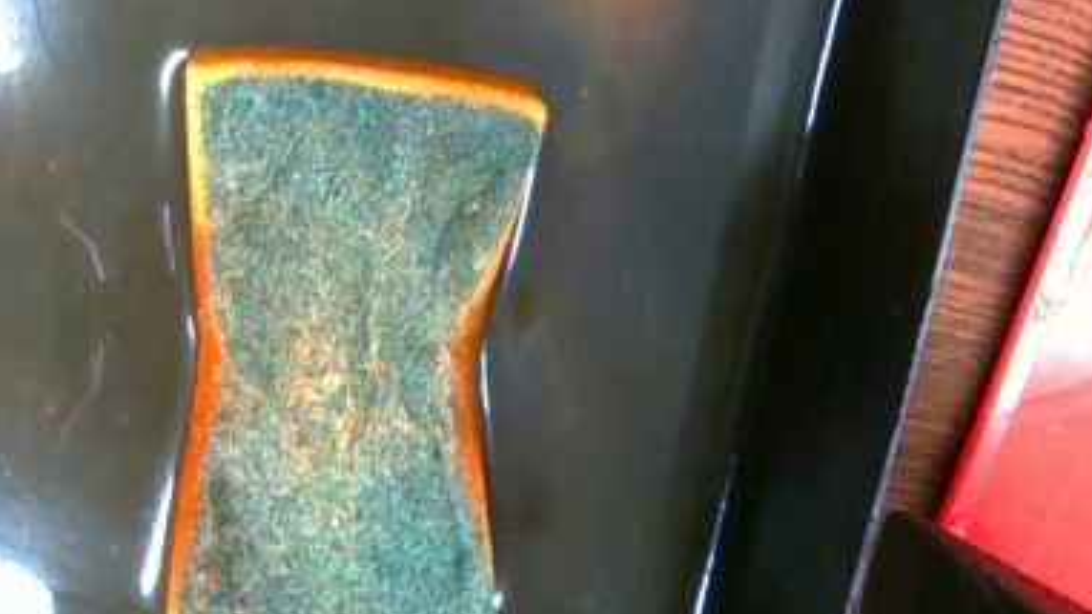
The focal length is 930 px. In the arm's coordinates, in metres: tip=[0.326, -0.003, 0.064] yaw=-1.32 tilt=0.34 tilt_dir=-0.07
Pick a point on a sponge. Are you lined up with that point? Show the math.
Sponge: at (345, 357)
Spot straight below the gripper: (370, 426)
Offset right in the picture ≈ -0.004 m
Offset up in the picture ≈ 0.011 m
Picture right, in the arm's axes = (cos(yaw), sin(yaw)) = (cos(-1.32), sin(-1.32)) = (0.248, -0.969)
Picture up, in the arm's axes = (-sin(yaw), cos(yaw)) = (0.969, 0.248)
Move = offset right × picture right + offset up × picture up = -0.004 × (0.248, -0.969) + 0.011 × (0.969, 0.248) = (0.010, 0.007) m
New position = tip + move = (0.326, -0.003) + (0.010, 0.007) = (0.336, 0.004) m
Distance to move = √(0.010² + 0.007²) = 0.012 m
Lined up (within 0.02 m)? 0.012 < 0.02, so yes
